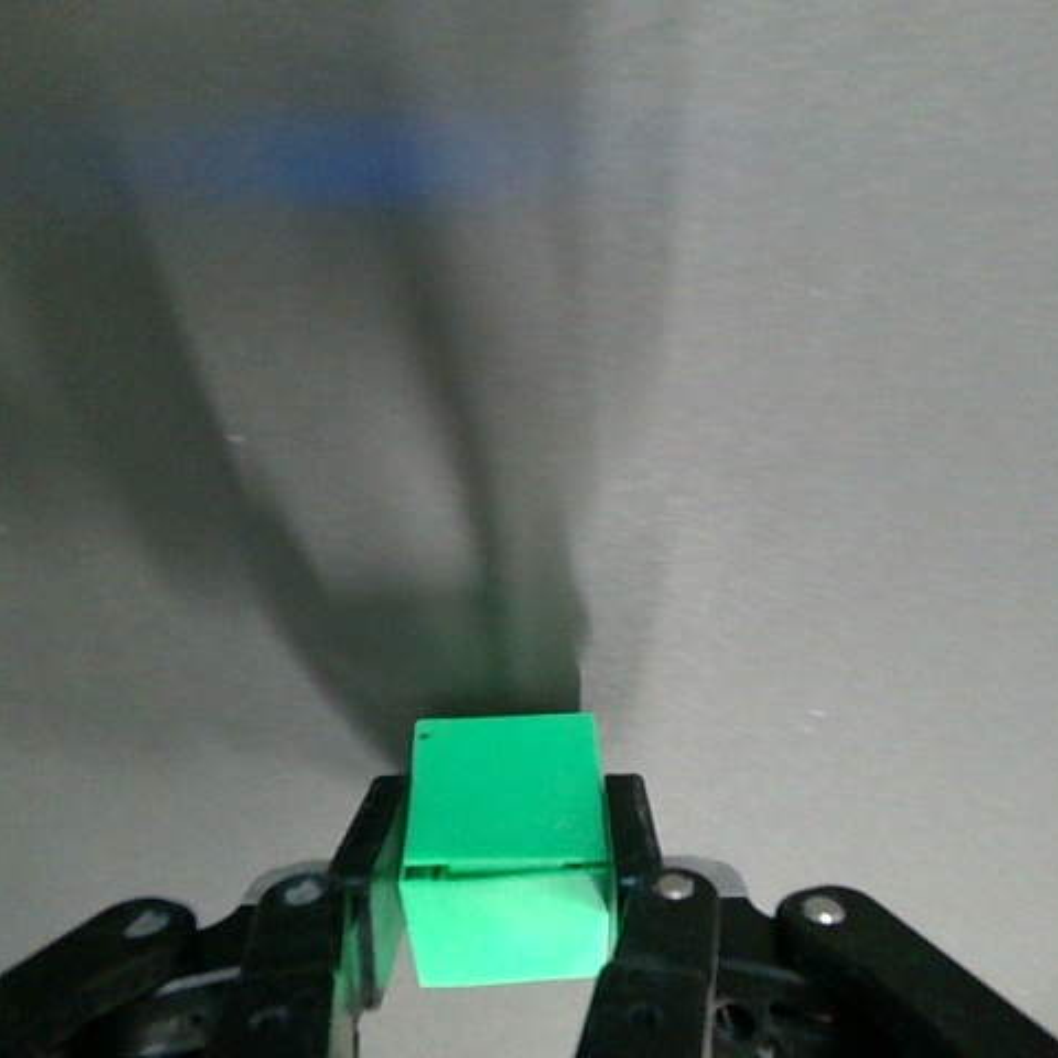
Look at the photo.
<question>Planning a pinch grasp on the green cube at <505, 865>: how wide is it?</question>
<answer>approx. 3.3cm</answer>
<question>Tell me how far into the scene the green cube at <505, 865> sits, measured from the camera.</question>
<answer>approx. 13.6cm</answer>
